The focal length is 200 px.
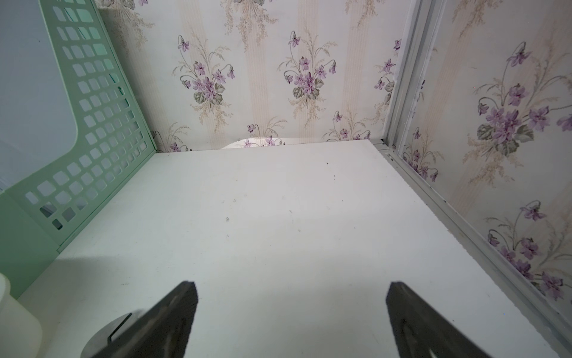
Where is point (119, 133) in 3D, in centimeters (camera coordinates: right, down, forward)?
(-29.5, -7.3, 35.4)

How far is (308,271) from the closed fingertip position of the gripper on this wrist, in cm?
13.6

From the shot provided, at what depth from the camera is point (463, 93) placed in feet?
1.118

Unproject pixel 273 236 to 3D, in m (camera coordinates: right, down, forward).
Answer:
(-0.017, 0.070, 0.261)

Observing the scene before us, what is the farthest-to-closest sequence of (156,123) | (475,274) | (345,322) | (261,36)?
(156,123)
(261,36)
(475,274)
(345,322)

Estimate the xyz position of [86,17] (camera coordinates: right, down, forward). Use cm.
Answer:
(-29.8, -22.3, 29.8)

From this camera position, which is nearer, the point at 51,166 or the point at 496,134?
the point at 51,166

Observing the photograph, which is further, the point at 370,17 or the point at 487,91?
the point at 370,17

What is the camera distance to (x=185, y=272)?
0.224 meters

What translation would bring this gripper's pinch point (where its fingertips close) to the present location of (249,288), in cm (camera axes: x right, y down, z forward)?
(-3.9, 5.7, 11.3)

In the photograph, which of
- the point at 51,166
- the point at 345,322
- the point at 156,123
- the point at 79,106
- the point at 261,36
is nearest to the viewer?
the point at 345,322

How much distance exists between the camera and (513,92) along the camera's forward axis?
0.271 m

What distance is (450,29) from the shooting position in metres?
0.357

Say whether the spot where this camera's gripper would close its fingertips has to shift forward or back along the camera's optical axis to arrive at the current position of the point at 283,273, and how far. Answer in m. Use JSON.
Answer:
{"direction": "forward", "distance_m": 0.126}

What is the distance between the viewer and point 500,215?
0.290 metres

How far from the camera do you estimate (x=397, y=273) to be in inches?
8.51

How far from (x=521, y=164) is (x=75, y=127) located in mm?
611

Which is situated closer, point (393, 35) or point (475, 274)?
point (475, 274)

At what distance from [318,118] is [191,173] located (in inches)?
12.24

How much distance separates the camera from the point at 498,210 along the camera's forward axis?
0.293 meters

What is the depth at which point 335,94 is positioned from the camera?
46.7 cm

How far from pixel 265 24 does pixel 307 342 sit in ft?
1.525

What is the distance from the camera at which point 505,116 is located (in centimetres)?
28.2

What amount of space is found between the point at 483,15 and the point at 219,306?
0.515m

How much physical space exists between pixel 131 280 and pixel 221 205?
0.434 ft

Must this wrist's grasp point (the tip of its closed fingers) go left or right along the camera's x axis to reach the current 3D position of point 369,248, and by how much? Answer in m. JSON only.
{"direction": "right", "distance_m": 0.099}

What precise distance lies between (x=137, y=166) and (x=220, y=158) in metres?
0.156
